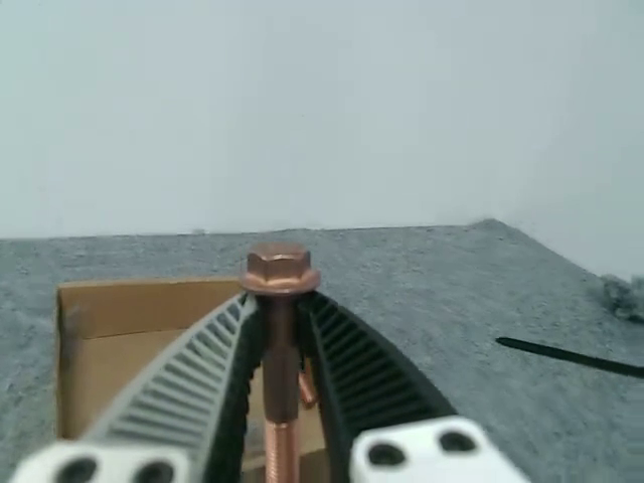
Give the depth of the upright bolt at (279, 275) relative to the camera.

11.9 cm.

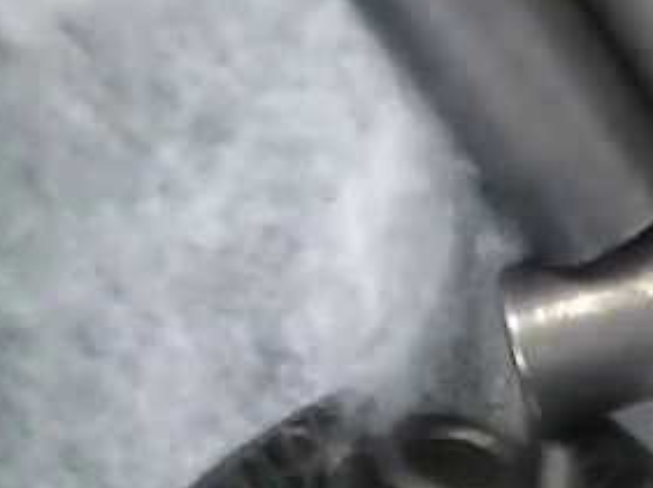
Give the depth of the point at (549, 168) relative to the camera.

9.9 cm.

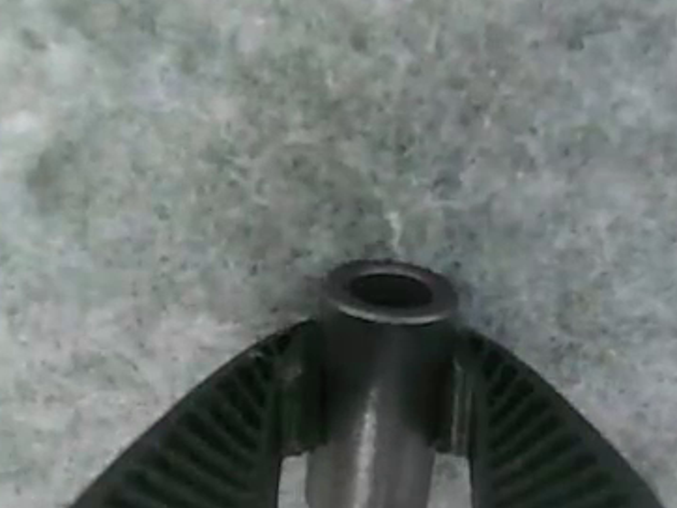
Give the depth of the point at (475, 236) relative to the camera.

11.9 cm.

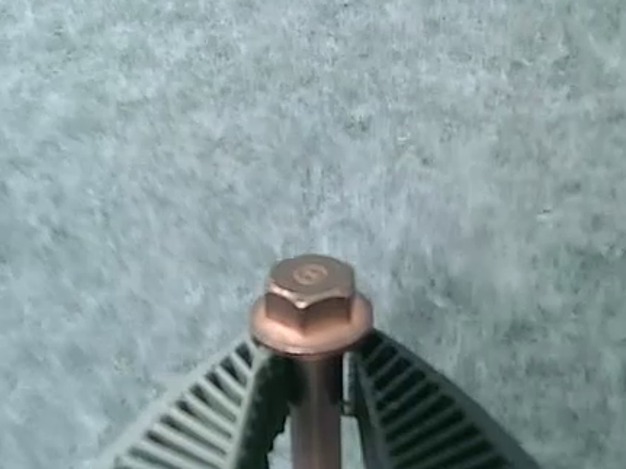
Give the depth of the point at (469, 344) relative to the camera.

17.2 cm.

